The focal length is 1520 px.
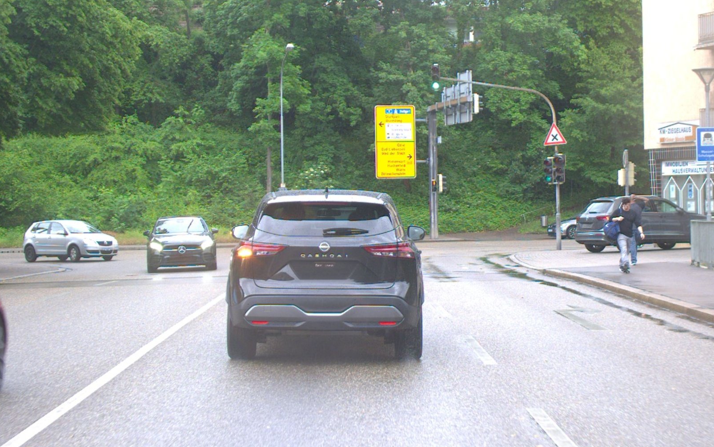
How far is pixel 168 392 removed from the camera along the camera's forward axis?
12026 mm

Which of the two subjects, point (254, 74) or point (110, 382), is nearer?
point (110, 382)

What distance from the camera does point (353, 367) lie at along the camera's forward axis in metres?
13.4

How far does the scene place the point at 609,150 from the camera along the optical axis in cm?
7896

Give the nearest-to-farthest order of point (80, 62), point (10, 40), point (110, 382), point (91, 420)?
point (91, 420), point (110, 382), point (10, 40), point (80, 62)

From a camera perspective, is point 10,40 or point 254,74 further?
point 254,74

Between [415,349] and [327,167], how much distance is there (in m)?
65.6

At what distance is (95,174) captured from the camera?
7880 cm

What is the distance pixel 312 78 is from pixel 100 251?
26.0 metres

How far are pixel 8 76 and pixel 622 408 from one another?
31333mm

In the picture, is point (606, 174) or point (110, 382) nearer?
point (110, 382)

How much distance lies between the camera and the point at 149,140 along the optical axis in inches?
3117

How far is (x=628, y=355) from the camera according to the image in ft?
48.4

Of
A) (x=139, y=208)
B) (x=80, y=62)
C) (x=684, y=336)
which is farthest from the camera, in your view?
(x=139, y=208)

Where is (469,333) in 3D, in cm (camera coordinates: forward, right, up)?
(1739, 128, -124)

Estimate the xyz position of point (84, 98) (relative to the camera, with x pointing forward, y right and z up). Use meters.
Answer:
(44.19, -7.90, 3.60)

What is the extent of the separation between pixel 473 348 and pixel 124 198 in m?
63.1

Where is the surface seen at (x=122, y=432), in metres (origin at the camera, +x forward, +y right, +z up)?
(9.77, -1.50, -1.33)

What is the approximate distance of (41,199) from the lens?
74410mm

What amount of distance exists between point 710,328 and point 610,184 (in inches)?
2408

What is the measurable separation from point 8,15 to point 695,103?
21.8 m

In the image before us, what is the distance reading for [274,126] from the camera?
77.3 m

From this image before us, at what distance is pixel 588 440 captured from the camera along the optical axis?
31.6 ft
